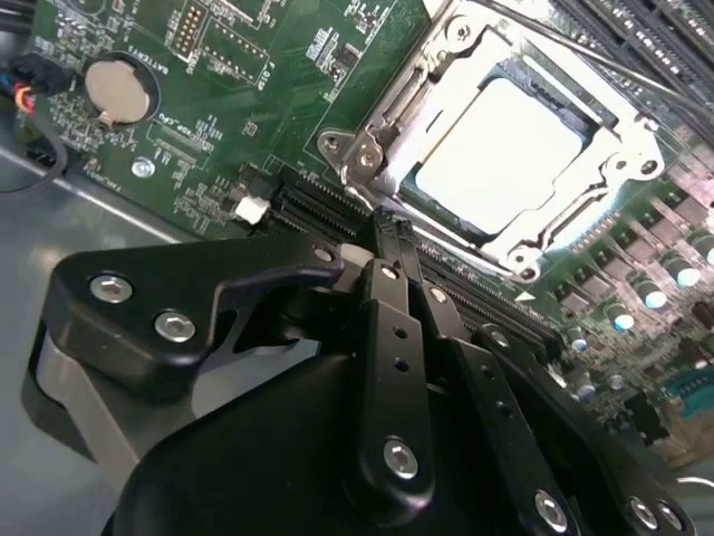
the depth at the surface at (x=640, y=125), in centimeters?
14.0 cm.

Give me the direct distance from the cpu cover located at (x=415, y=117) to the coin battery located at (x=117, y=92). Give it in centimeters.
approx 9.5 cm

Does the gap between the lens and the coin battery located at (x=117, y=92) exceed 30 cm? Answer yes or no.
No.

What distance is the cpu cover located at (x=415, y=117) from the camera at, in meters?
0.139 m, roughly.

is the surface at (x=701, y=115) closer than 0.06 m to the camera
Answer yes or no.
No.

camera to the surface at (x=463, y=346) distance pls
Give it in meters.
Depth: 0.098 m.

